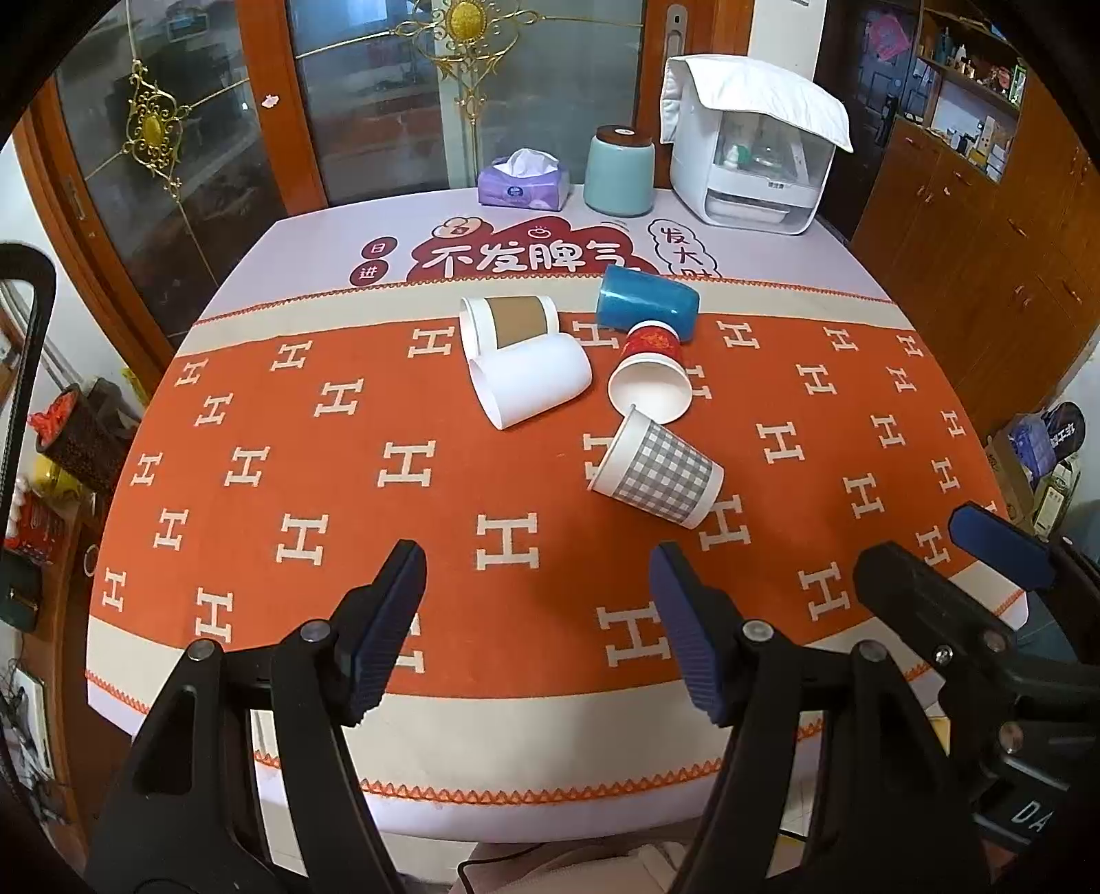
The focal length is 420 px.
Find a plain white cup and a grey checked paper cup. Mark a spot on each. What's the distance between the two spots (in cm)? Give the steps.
Plain white cup: pixel (521, 379), depth: about 34.3 cm
Grey checked paper cup: pixel (651, 470), depth: about 28.6 cm
Difference across the image: about 11.5 cm
Depth difference = 34.3 - 28.6 = 5.7 cm
Straight-line distance = sqrt(difference across the image^2 + depth difference^2) = sqrt(11.5^2 + 5.7^2) = 12.8 cm
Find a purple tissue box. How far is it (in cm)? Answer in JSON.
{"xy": [544, 190], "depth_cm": 59.1}
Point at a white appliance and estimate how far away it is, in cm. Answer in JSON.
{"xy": [754, 135], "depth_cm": 48.5}
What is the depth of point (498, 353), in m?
0.353
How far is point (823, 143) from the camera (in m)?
0.458
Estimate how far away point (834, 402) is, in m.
0.400
